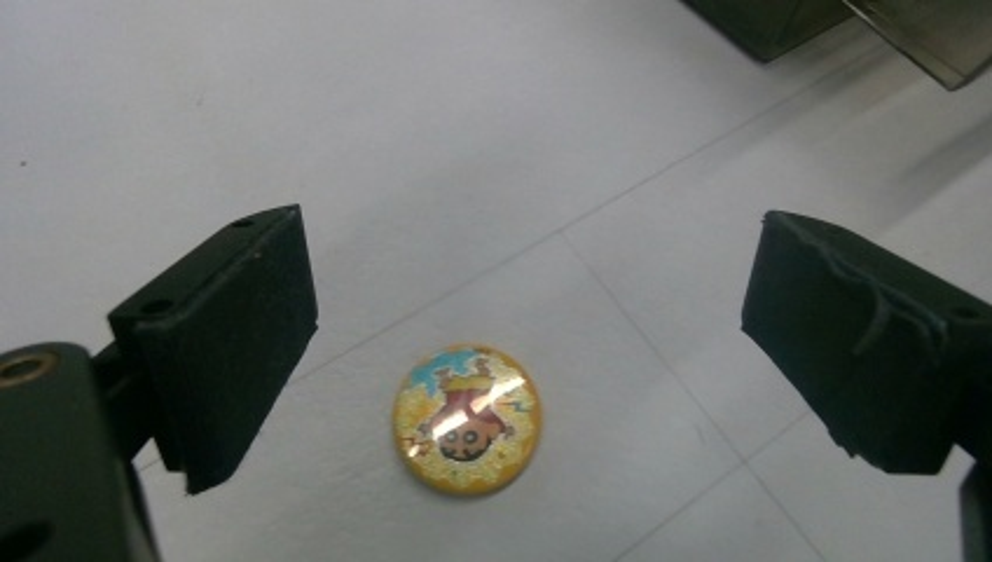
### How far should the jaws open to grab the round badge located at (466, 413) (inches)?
~1.7 inches.

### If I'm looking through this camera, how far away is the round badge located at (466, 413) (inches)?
~5.8 inches.

